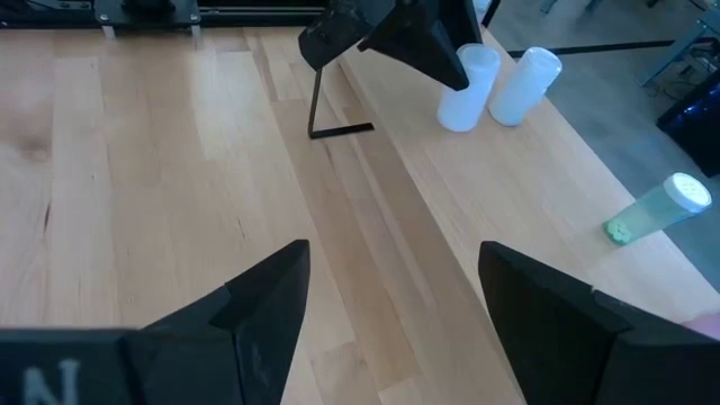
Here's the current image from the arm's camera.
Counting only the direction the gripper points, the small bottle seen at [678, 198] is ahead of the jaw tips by 0.13 meters.
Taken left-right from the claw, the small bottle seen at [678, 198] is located 0.20 meters right.
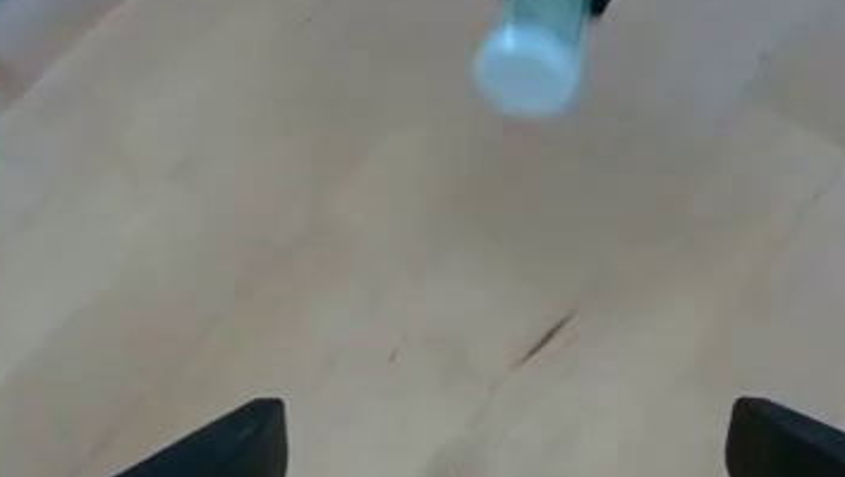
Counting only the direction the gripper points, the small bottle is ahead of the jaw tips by 0.11 meters.
